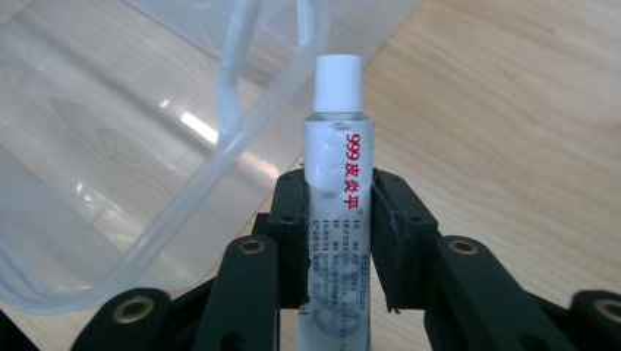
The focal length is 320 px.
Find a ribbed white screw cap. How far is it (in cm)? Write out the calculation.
Location: (339, 68)
Opposite edges: (338, 54), (338, 111)
Span in pixels = 111 - 54 = 57 px
Real span ≈ 1.6 cm
Depth = focal length * real span / span in pixels = 320 * 1.6 / 57 = 9.0 cm
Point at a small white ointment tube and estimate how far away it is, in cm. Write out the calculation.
Location: (334, 315)
Opposite edges: (310, 202), (370, 203)
Span in pixels = sqrt((370 - 310)^2 + (203 - 202)^2) = 60 px
Real span ≈ 1.7 cm
Depth = focal length * real span / span in pixels = 320 * 1.7 / 60 = 9.1 cm
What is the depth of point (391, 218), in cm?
8.1
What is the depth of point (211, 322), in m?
0.051
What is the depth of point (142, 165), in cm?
24.2
